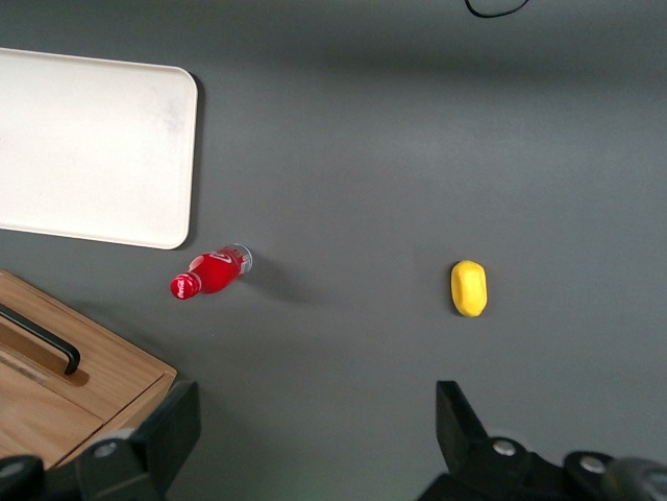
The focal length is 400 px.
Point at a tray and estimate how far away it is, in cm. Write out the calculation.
Location: (98, 130)
Edge pixels: (83, 238), (102, 60)
Size in pixels = sqrt((102 - 83)^2 + (238 - 60)^2) = 179 px
True size ≈ 27.0 cm
Distance = focal length * true size / size in pixels = 400 * 27.0 / 179 = 60.3 cm
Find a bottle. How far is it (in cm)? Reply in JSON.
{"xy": [212, 271], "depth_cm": 49.0}
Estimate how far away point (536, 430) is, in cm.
63.3
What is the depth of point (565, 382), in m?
0.62
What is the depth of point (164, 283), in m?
0.63
